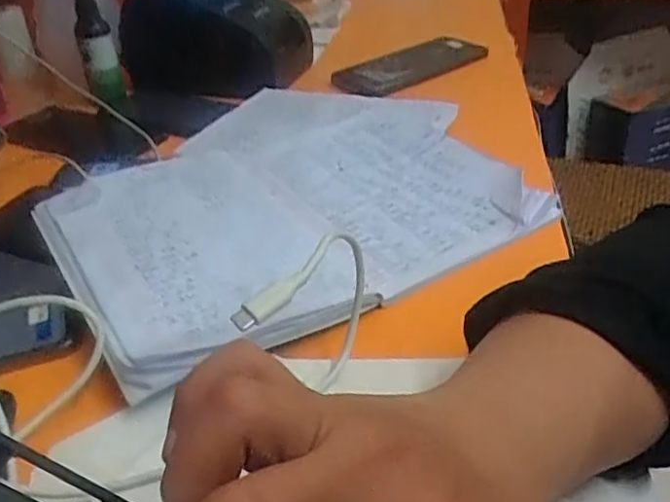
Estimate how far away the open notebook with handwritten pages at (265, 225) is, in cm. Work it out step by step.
Opposite edges: (110, 369), (522, 170)
True size ≈ 35.6 cm
Size in pixels = √((522 - 110)² + (369 - 170)²) = 458 px
Focal length ≈ 660 px
Distance = focal length · true size / size in pixels = 660 · 35.6 / 458 = 51.3 cm
